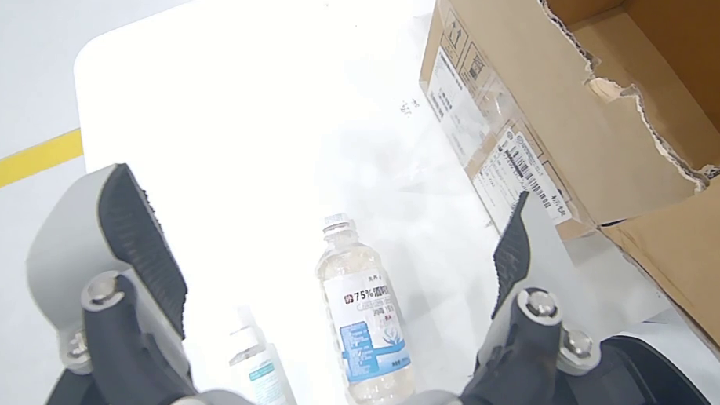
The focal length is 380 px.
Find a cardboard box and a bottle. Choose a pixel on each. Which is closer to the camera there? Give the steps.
Cardboard box: at (656, 31), depth ~ 44.0 cm
Bottle: at (363, 310), depth ~ 33.6 cm
Depths: 33.6 < 44.0
Closer to the camera: bottle
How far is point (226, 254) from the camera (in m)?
0.42
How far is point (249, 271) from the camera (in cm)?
41.6
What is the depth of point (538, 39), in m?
0.21
